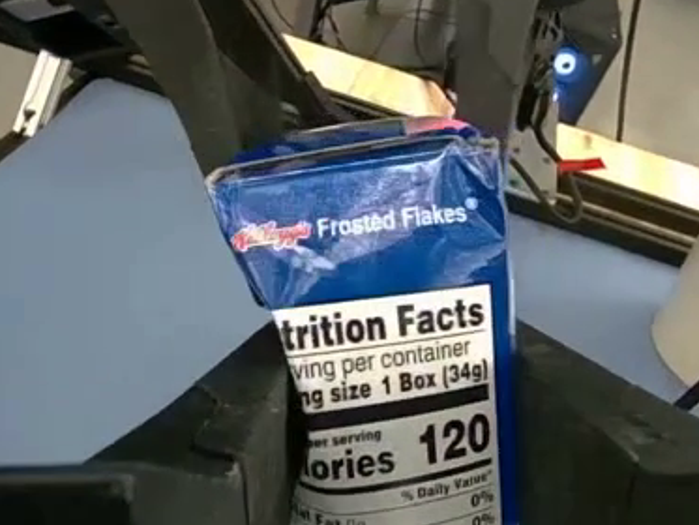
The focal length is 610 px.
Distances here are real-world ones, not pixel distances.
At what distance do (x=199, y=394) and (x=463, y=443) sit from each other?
3.9cm

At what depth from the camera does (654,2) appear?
3.546m

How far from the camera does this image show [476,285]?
0.086 m

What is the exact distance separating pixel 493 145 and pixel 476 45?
0.032 m

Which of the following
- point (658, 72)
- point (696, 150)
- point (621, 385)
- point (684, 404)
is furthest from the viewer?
point (658, 72)

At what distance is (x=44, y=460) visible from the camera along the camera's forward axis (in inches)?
13.31

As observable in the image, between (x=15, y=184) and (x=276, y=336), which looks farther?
(x=15, y=184)

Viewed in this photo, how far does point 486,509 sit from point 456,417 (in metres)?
0.015

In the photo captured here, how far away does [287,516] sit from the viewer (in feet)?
0.287

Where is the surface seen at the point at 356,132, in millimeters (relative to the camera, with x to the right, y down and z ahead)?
(1, -21, 99)

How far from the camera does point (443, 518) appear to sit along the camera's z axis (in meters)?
0.090

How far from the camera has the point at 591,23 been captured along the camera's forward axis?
1.816 meters

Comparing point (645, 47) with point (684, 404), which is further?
point (645, 47)

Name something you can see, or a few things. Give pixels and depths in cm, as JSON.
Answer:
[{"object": "nutrition panel", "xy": [392, 375], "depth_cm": 8.7}]

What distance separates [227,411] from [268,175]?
3.3 cm

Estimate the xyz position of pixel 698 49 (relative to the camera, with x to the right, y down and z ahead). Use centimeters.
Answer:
(184.5, -112.6, 316.7)

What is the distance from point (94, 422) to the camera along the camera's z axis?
35.7 centimetres

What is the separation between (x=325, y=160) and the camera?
87 mm
